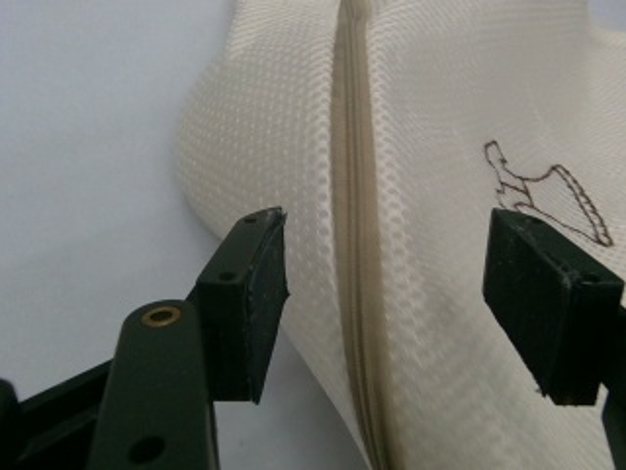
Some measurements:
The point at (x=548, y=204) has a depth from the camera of 23.0 centimeters.
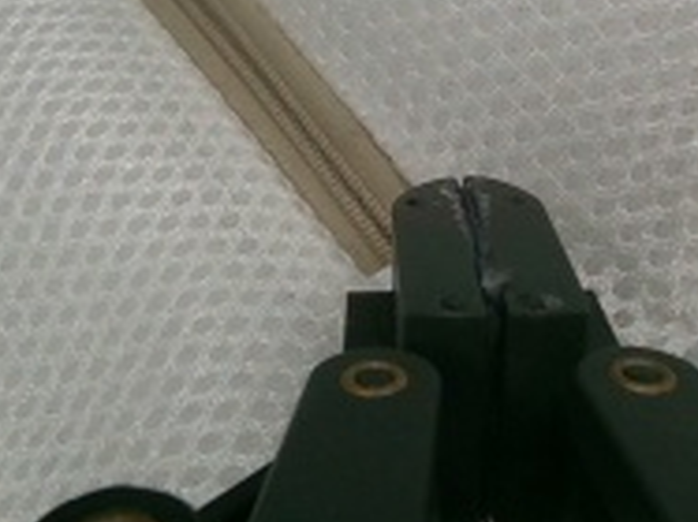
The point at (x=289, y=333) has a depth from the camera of 9.6 centimeters.
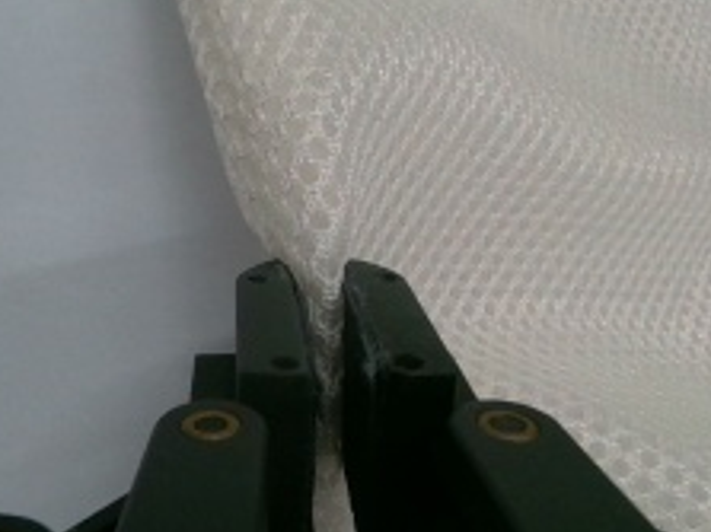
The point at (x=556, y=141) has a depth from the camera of 20.3 centimeters.
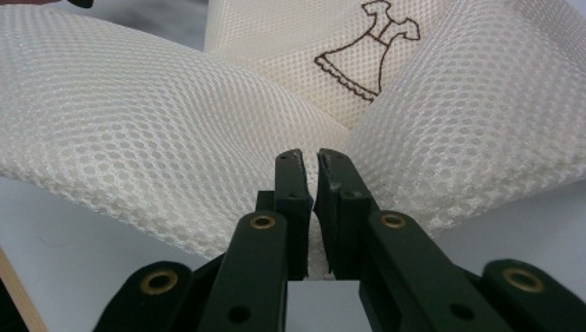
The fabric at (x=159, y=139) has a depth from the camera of 10.4 centimeters.
